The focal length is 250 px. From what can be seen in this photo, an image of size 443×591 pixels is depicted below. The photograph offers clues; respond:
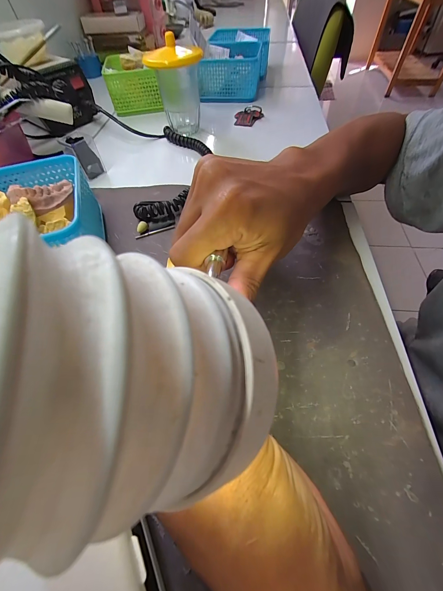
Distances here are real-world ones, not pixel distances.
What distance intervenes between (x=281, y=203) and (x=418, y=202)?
23.6cm

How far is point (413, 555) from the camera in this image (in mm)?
126

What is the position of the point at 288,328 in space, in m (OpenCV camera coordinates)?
(0.055, 0.027, 0.203)

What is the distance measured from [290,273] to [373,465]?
15.2cm

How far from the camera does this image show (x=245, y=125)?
0.43m

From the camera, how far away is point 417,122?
0.27 m

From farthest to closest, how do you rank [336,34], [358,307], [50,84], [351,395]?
[336,34]
[50,84]
[358,307]
[351,395]

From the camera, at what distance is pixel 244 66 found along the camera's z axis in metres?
0.44

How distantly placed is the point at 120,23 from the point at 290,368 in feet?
3.13

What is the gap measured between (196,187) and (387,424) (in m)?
0.19

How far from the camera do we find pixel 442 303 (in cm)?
29.0

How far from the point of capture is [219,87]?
1.565ft

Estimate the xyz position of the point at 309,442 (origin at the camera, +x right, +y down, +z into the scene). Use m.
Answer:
(0.056, 0.093, 0.156)

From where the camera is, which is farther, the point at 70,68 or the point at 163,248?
the point at 70,68

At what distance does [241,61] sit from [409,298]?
2.160 ft

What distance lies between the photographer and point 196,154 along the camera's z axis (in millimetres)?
385

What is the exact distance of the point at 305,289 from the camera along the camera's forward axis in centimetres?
22.4

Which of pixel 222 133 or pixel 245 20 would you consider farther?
pixel 245 20

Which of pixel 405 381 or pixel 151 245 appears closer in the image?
pixel 405 381

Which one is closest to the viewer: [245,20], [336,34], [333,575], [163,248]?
[333,575]

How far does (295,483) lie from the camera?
0.09 meters

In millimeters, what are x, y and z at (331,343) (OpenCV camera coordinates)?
(86, 37, 194)

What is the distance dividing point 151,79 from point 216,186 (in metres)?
0.46
